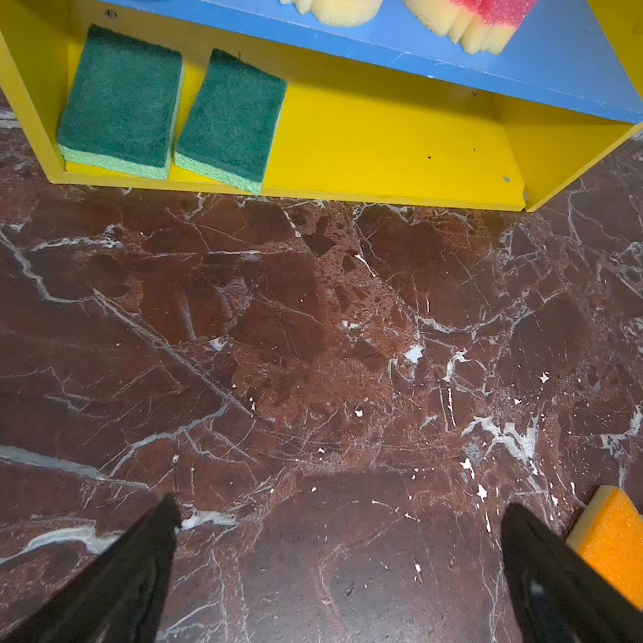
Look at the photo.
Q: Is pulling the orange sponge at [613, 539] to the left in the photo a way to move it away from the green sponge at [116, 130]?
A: no
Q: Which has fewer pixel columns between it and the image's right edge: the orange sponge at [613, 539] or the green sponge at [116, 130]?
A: the orange sponge
